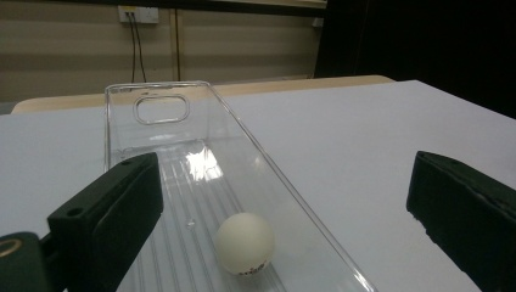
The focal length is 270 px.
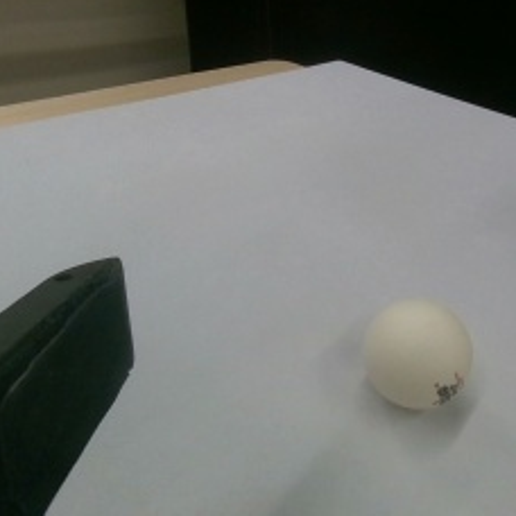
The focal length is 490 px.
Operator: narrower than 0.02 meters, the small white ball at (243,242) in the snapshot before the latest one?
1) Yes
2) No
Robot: 2) No
